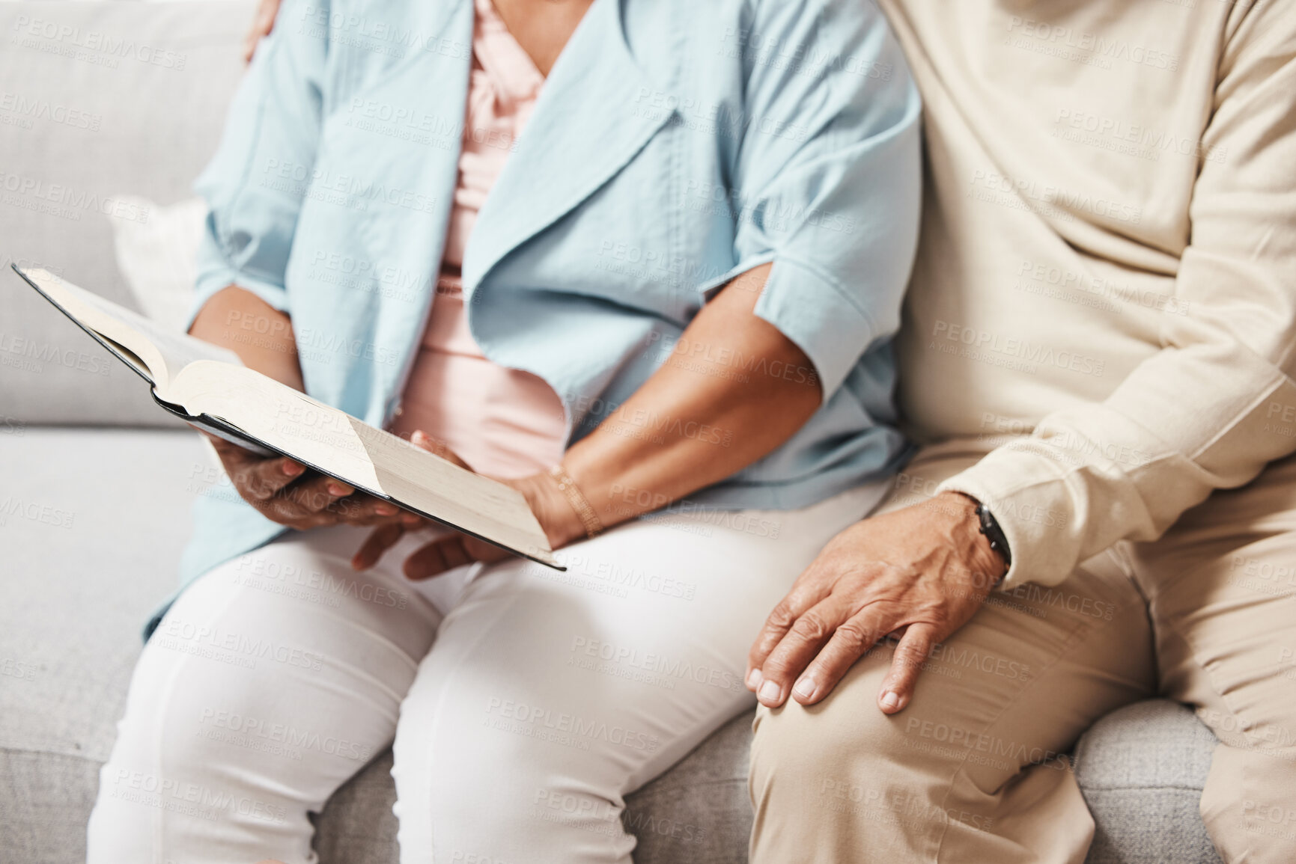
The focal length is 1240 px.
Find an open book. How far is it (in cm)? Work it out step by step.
Position in the image: (297, 424)
Edges: (13, 268), (561, 568)
Size in the image = √((561 − 13)² + (568 − 268)²) = 625 px
Real size ≈ 37.0 cm
Depth = focal length × real size ÷ size in the image = 1240 × 37.0 ÷ 625 = 73.4 cm
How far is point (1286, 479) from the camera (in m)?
0.876
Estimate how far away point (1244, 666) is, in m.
0.822
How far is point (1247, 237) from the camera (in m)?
0.856
